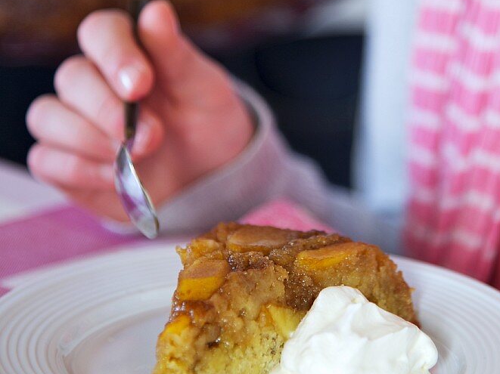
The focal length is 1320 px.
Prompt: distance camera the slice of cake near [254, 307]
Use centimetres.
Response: The slice of cake near [254, 307] sits about 53.8 cm away.

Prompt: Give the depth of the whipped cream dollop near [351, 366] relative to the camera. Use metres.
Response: Depth: 0.514 m.

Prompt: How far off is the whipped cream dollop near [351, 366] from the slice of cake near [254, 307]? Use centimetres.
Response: Approximately 4.9 cm.

